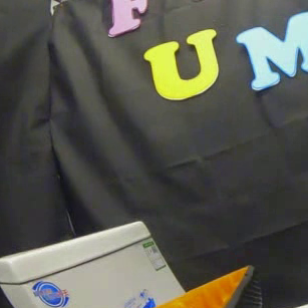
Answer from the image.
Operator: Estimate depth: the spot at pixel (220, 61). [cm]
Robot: Around 129.1 cm.
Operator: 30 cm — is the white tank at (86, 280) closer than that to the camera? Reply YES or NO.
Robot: NO.
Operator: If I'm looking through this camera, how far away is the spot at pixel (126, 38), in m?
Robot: Around 1.544 m.
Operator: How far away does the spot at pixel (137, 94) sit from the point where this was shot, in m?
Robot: Around 1.413 m.
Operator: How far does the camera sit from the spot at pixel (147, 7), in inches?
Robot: Around 61.5 in.
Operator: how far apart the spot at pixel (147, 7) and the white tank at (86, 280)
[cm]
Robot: Around 150.0 cm.
